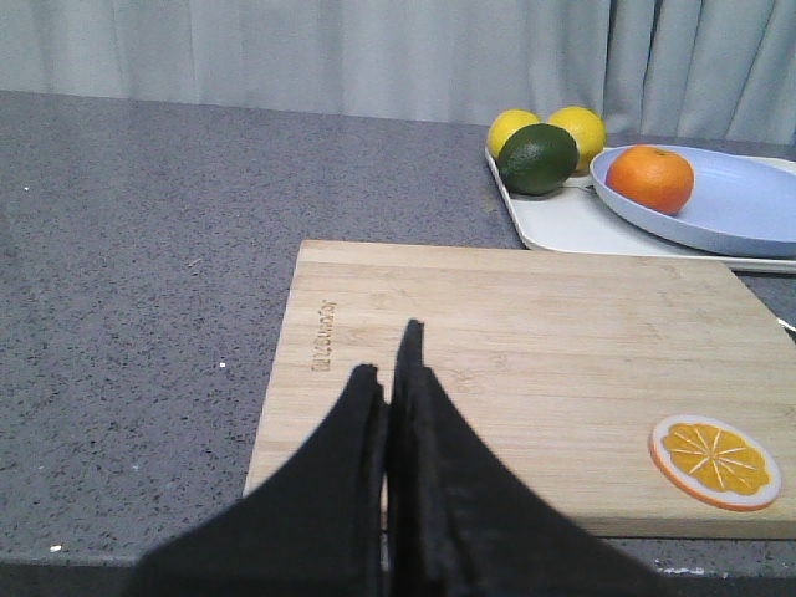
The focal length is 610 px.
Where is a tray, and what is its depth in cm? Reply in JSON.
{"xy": [567, 220], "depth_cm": 56.7}
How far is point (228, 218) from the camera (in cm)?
52.3
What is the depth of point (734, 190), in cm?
65.4
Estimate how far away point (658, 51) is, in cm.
77.2
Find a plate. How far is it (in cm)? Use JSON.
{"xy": [739, 212], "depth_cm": 61.5}
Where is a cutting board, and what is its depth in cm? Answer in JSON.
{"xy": [562, 353], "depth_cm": 36.3}
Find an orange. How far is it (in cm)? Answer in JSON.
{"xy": [651, 174], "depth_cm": 54.0}
